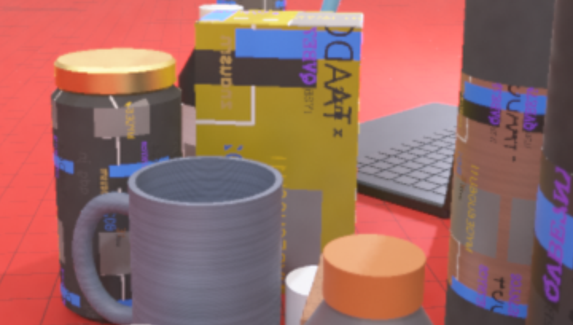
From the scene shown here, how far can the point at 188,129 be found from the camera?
54.2cm

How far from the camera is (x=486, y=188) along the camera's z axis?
1.217ft

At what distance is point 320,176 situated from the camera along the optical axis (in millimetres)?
459

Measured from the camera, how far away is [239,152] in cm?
46.0

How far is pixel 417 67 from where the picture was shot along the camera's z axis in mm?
1214

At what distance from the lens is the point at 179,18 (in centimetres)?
175.9

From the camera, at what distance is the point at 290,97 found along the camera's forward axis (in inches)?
17.62

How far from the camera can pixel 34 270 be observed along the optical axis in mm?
512
